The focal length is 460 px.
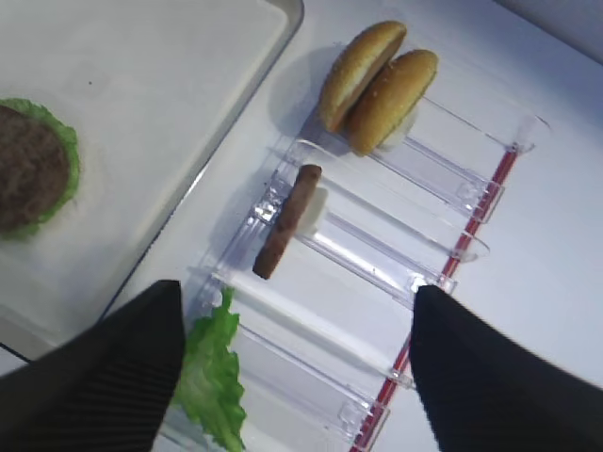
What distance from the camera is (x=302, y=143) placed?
1.327 feet

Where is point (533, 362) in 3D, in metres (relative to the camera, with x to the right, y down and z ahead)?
(0.041, 0.027, 0.083)

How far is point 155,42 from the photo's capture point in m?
0.403

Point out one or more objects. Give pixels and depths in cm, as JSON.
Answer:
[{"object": "patty", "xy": [287, 221], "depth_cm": 29.7}]

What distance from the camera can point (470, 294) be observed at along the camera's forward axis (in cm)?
39.7

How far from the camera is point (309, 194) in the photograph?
1.004 ft

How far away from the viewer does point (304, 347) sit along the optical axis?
1.235ft

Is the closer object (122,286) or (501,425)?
(501,425)

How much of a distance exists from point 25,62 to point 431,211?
367 mm

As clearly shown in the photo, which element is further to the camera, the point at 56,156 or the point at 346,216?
the point at 346,216

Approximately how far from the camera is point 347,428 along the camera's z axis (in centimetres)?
36.9

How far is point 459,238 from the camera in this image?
0.404 m

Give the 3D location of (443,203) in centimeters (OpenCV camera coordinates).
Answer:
(12.3, -0.7, 40.8)

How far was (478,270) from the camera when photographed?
40.1 centimetres

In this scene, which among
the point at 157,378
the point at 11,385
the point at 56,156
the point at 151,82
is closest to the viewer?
the point at 11,385

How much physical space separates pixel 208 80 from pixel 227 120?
1.53 inches

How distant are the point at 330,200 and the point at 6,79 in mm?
288

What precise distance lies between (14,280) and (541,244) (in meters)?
0.438
